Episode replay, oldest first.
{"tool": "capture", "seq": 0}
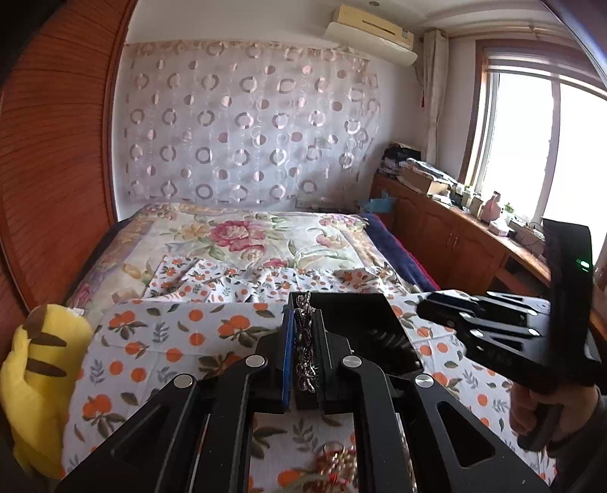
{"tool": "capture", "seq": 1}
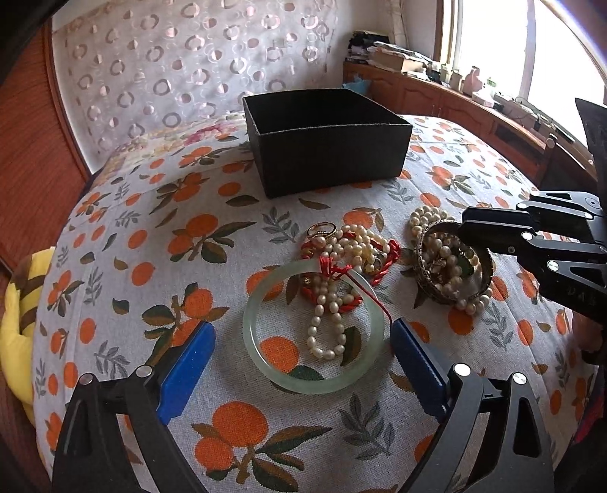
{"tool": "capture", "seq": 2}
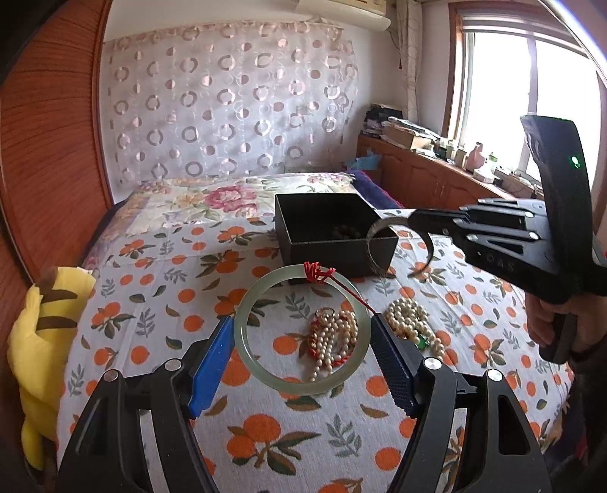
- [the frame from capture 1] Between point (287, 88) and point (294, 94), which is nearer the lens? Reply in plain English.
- For point (294, 94) versus point (287, 88), closer to the camera is point (294, 94).
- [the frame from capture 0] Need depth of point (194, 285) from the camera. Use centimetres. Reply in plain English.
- The distance from the camera to point (194, 285) is 61.3 cm.
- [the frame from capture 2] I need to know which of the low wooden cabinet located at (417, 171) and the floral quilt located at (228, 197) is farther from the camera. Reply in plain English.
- Of the low wooden cabinet located at (417, 171) and the floral quilt located at (228, 197), the camera is farther from the low wooden cabinet.
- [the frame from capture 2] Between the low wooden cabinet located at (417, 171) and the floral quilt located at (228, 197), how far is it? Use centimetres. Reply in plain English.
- Measured in 3D, the distance from the floral quilt located at (228, 197) to the low wooden cabinet located at (417, 171) is 134.1 cm.
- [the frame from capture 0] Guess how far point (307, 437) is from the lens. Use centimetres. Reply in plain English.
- Point (307, 437) sits 17.7 cm from the camera.
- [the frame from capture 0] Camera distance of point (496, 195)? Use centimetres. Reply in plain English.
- Along the camera's viewing axis, point (496, 195) is 113.5 cm out.
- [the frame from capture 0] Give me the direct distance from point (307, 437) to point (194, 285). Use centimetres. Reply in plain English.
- Straight-line distance, point (307, 437) to point (194, 285): 54.7 cm.
